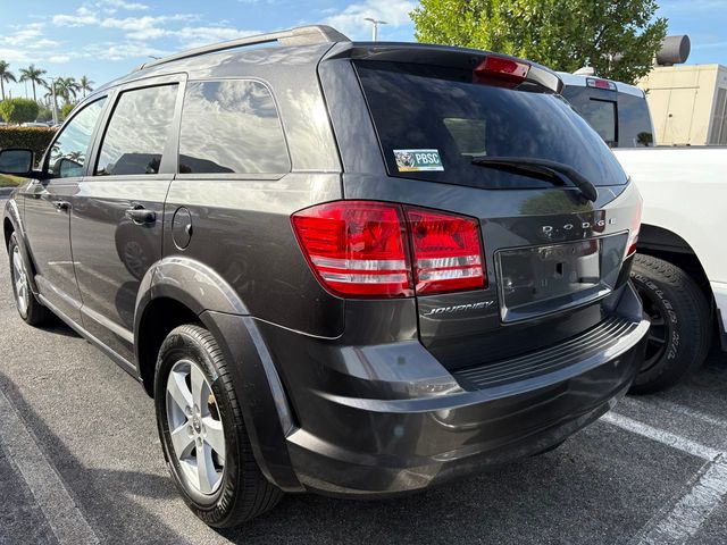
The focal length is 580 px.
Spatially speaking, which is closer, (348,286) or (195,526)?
(348,286)

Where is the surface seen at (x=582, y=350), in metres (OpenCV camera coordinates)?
(0.81, 0.29, 2.16)

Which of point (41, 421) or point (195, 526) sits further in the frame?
point (41, 421)

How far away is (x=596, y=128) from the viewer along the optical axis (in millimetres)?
5035

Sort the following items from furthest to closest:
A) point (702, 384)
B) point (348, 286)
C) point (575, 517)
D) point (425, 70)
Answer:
1. point (702, 384)
2. point (575, 517)
3. point (425, 70)
4. point (348, 286)

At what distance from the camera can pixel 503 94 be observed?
2256 millimetres

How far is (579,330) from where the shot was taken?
7.42 feet

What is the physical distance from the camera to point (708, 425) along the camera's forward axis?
3244 mm

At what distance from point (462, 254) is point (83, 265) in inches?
90.2

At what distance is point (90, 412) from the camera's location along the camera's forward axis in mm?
3223

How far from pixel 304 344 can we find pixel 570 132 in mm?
1483

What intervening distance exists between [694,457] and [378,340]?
215cm

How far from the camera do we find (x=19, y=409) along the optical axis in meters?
3.23

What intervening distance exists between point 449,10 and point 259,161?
40.0 feet

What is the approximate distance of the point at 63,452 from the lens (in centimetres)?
280

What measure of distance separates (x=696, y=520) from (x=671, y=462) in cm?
49

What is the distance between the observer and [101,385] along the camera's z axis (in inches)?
141

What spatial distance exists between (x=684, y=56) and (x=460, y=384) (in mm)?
15748

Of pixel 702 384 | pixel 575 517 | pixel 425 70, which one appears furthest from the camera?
pixel 702 384

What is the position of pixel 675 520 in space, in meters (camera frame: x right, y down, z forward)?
(1.29, 1.03, 2.40)

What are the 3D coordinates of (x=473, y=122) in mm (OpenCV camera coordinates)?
(393, -539, 2072)

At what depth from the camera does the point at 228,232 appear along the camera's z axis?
1.99 meters

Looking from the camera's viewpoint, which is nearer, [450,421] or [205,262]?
[450,421]
